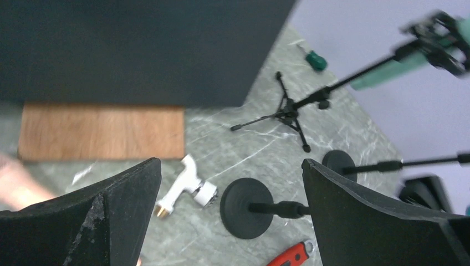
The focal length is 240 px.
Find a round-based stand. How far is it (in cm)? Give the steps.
Position in the image: (247, 224)
Edges: (246, 178), (246, 239)
Size in pixels = 239 − 178 = 61 px
True size ≈ 10.8 cm
Distance = focal length × true size ÷ size in pixels = 240 × 10.8 ÷ 61 = 42.5 cm
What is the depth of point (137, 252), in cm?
11.8
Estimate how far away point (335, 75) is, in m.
0.676
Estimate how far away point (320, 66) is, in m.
0.621
